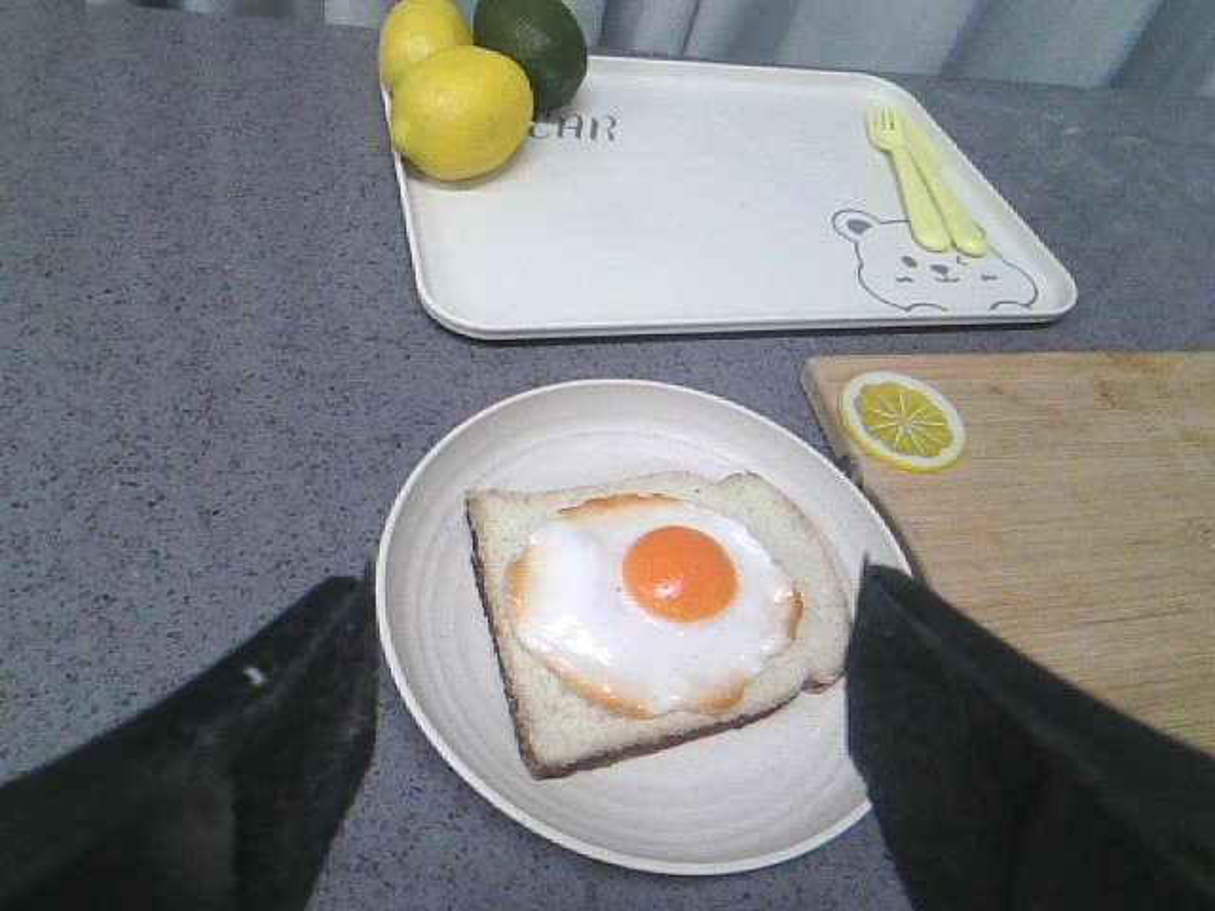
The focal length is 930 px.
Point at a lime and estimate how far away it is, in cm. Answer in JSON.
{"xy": [538, 33], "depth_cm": 53.5}
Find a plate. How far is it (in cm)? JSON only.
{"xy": [756, 796], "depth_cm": 31.1}
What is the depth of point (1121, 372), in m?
0.490
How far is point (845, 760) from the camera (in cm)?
32.2
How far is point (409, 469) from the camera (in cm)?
37.8
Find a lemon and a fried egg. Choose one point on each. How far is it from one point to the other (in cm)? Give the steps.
Lemon: pixel (893, 412), depth ~ 43.3 cm
Fried egg: pixel (648, 598), depth ~ 32.7 cm
Difference in the image plane ~ 13.5 cm
Depth difference = 43.3 - 32.7 = 10.6 cm
Straight-line distance = sqrt(difference in the image plane**2 + depth difference**2) = sqrt(13.5**2 + 10.6**2) = 17.2 cm
